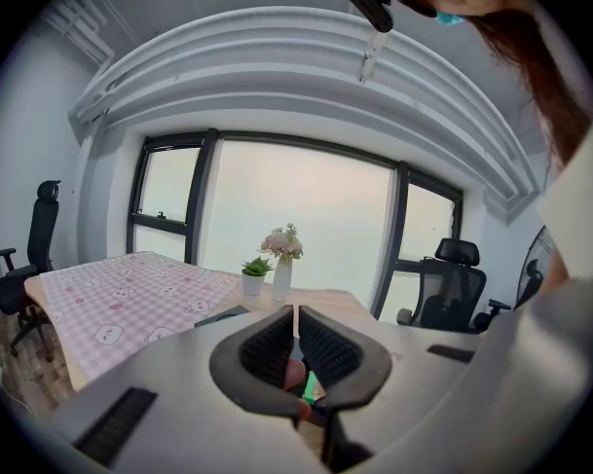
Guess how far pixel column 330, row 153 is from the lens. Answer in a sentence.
Measured from the camera, pixel column 330, row 153 is 110.4 centimeters away.
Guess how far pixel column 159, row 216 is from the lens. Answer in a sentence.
Measured from the camera, pixel column 159, row 216 is 116.8 centimeters away.
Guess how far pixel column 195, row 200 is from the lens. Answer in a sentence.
Measured from the camera, pixel column 195, row 200 is 106.4 centimeters away.
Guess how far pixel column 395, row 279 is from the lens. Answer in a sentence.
Measured from the camera, pixel column 395, row 279 is 114.5 centimeters away.
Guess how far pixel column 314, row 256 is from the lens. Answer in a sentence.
Measured from the camera, pixel column 314, row 256 is 118.4 centimeters away.
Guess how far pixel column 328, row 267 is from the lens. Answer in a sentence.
Measured from the camera, pixel column 328, row 267 is 119.3 centimeters away.
